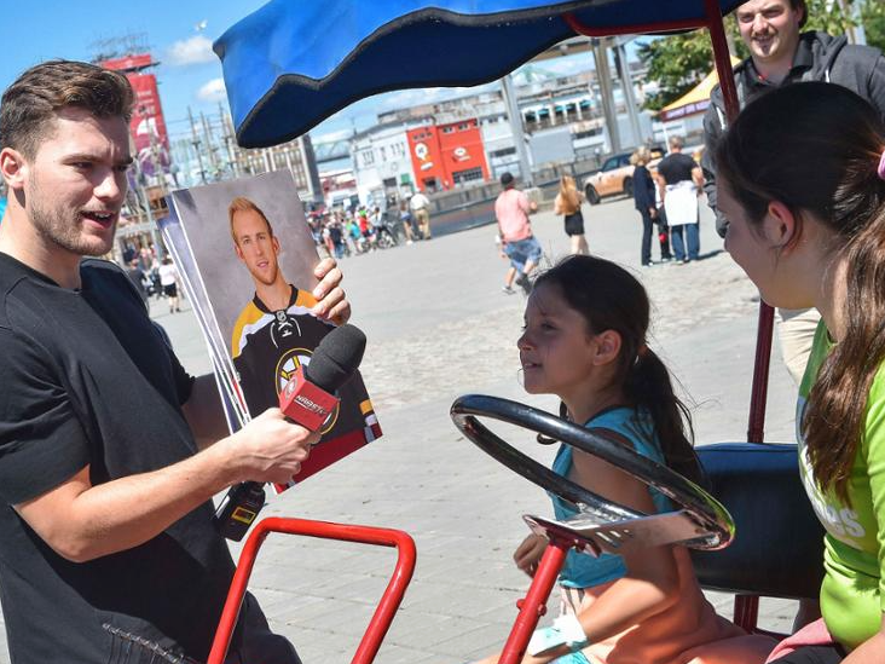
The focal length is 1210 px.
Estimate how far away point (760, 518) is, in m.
2.63
